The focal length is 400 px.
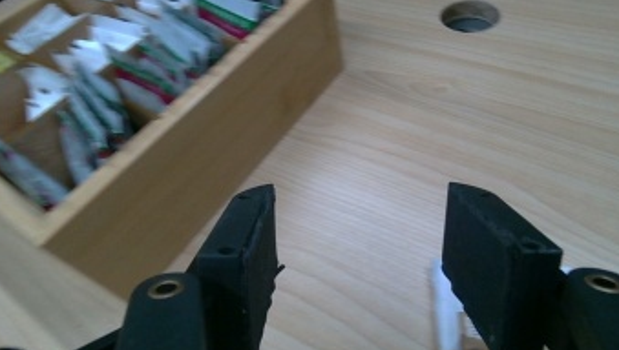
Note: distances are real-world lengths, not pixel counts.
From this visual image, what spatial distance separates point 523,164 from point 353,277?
0.420 ft

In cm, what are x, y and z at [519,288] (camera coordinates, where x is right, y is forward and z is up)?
(3.8, 6.9, -2.0)

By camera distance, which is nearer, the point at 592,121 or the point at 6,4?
the point at 592,121

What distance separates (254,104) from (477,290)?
0.197 metres

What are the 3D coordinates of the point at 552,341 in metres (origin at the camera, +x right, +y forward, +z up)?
(0.043, 0.068, -0.030)

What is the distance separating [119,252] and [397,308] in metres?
0.147

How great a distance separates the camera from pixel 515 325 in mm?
71

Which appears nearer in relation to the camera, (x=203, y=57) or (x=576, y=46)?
(x=203, y=57)

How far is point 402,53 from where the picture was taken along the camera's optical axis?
12.91 inches

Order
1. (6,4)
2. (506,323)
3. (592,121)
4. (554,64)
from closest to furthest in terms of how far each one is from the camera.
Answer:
(506,323)
(592,121)
(554,64)
(6,4)

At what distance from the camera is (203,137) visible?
0.227 metres

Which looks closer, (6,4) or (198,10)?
(198,10)

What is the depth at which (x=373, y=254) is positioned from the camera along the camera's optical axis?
0.223m

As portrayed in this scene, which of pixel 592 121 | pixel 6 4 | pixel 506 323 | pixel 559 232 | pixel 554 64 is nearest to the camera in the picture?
pixel 506 323

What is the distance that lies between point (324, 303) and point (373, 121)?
0.450 ft

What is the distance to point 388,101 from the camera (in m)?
0.296

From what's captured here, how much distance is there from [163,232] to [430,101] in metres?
0.201

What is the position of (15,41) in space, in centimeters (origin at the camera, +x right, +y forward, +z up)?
(-21.3, 29.9, 9.7)

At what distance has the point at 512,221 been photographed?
0.077 meters

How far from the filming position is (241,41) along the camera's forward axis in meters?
0.246

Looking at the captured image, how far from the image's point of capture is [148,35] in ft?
0.849

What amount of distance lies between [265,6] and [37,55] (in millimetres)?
162

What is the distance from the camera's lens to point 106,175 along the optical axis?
0.627 ft
